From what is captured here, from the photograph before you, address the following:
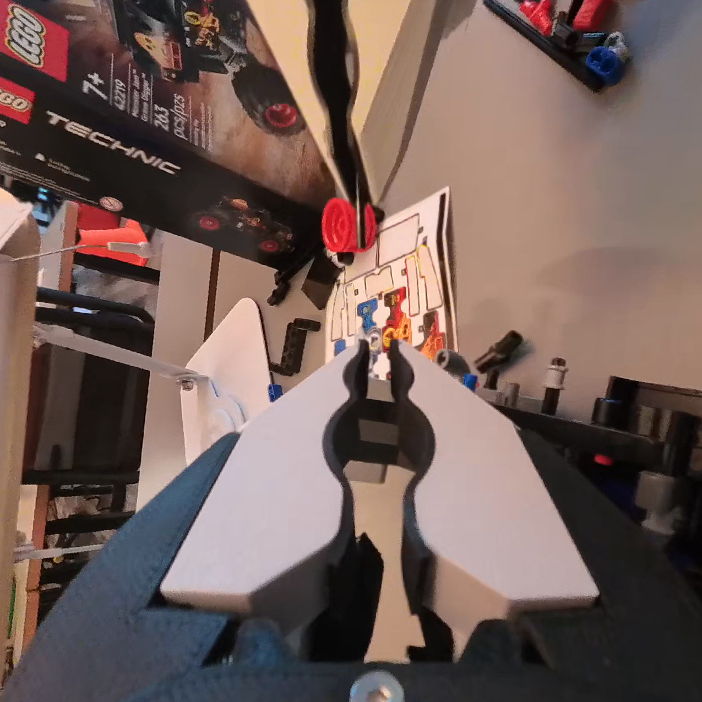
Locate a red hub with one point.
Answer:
(348, 227)

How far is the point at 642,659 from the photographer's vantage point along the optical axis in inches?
1.96

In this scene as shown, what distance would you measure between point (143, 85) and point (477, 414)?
249 millimetres

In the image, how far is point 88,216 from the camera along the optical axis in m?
3.318

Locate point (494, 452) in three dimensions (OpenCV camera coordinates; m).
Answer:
(0.029, 0.021, 0.086)

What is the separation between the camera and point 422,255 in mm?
248

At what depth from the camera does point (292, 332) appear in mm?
326

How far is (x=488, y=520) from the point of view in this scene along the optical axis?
7.1 cm

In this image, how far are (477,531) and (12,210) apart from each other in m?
0.338

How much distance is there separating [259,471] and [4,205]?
1.025ft

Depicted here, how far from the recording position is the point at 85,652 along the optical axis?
0.056 meters

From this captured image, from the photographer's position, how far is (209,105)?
272 mm

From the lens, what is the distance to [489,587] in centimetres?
6.0

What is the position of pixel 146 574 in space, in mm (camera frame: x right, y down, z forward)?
(-30, 34, 66)
